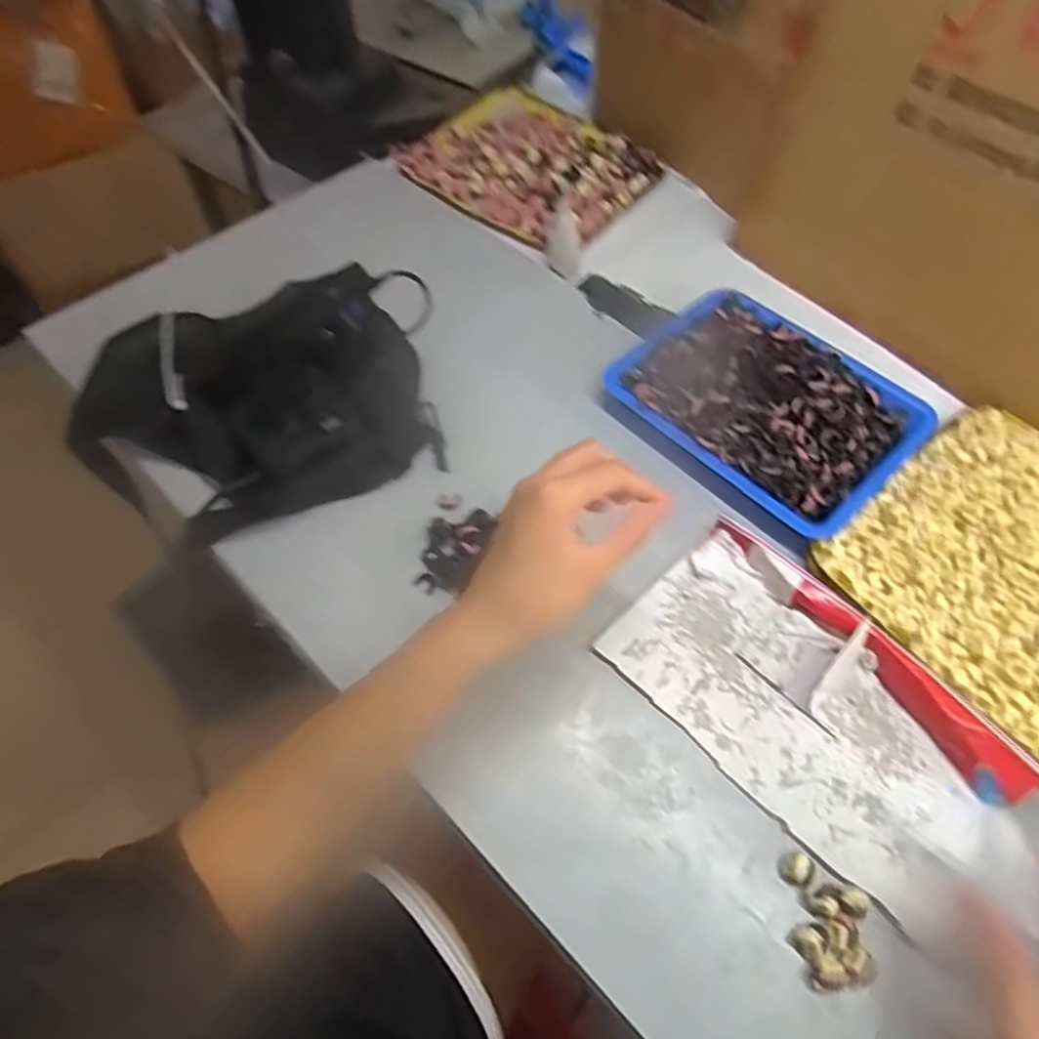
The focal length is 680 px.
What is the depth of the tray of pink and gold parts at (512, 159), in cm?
75.1
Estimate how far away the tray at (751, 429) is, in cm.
54.3
